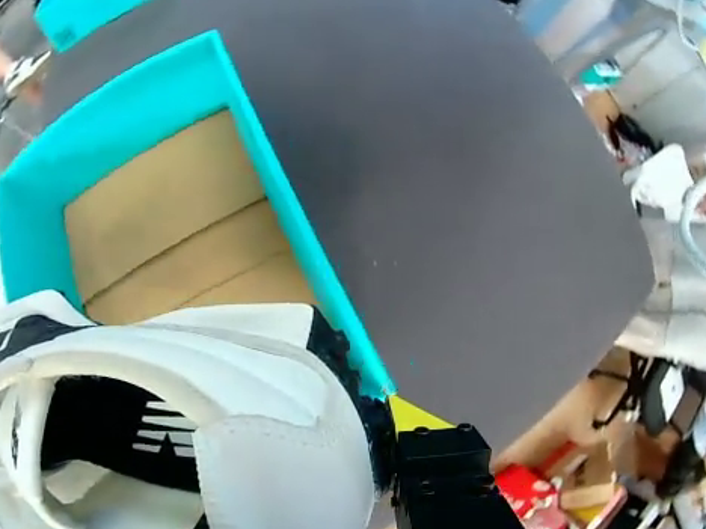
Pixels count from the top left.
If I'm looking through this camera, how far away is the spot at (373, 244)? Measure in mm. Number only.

370

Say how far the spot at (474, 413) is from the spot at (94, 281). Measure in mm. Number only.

517

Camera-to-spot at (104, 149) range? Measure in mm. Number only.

281

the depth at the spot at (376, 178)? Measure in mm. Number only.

382

